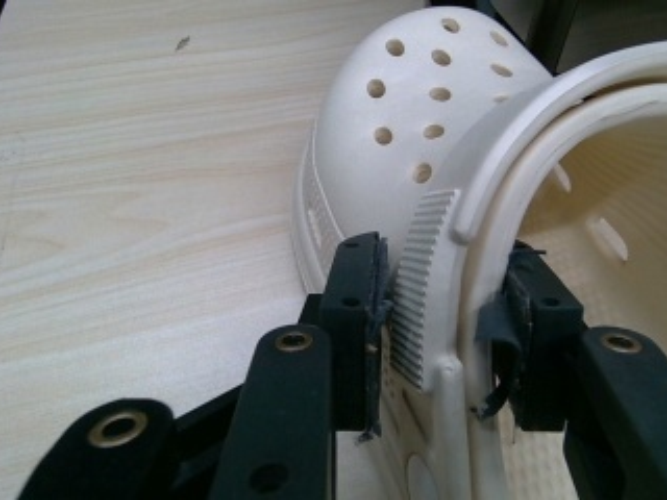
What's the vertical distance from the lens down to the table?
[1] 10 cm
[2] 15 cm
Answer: 2
